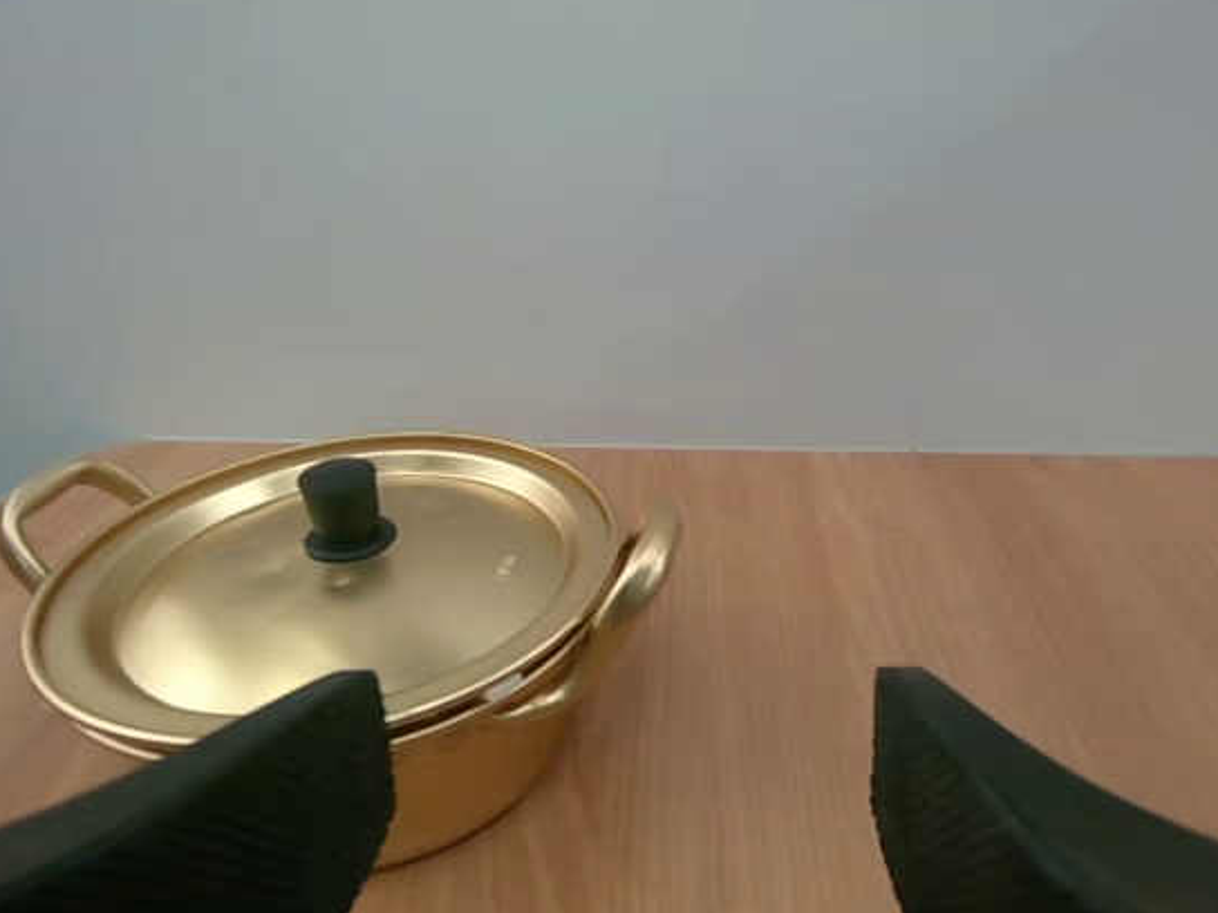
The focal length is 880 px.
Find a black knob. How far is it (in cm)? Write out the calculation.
Location: (341, 509)
Edges: (341, 460), (353, 560)
Span in the image = √((353 − 341)² + (560 − 460)²) = 101 px
True span ≈ 3.1 cm
Depth = focal length × true span ÷ span in the image = 880 × 3.1 ÷ 101 = 27.0 cm
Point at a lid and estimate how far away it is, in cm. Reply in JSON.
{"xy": [451, 565], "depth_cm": 26.8}
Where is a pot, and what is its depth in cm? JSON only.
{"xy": [464, 764], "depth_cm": 24.2}
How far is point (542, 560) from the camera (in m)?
0.27
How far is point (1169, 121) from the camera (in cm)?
41.9
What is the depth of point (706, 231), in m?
0.44
